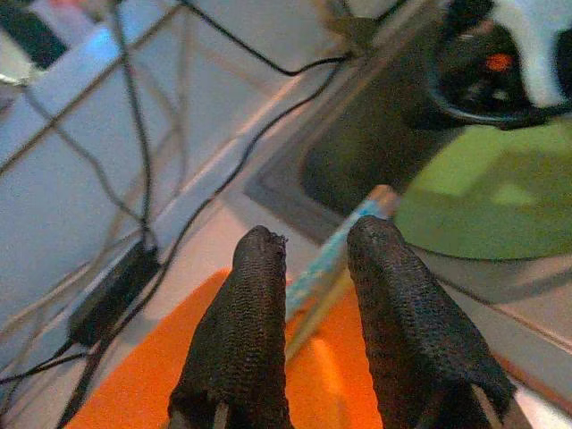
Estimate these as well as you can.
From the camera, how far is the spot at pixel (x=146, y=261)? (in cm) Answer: 44.3 cm
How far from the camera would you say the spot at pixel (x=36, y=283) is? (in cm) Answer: 43.5 cm
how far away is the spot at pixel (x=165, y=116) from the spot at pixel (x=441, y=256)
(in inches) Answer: 14.2 in
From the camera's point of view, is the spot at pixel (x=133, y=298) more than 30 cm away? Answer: Yep
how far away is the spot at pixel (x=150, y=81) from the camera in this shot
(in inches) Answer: 16.3 in
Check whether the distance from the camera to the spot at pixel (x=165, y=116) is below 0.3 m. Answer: Nope
